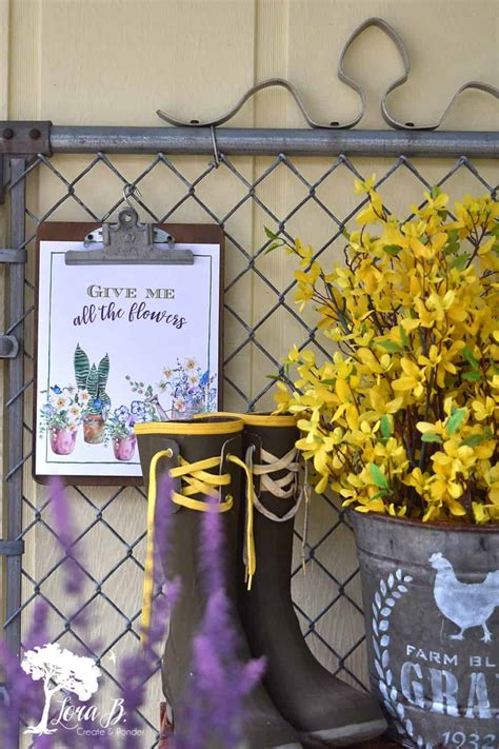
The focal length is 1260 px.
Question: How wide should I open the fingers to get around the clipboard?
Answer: 0.23 metres

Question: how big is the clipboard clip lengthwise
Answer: 0.15 metres

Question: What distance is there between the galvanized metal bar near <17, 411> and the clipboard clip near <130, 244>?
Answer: 0.24 metres

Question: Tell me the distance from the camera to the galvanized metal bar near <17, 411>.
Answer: 1.52 metres

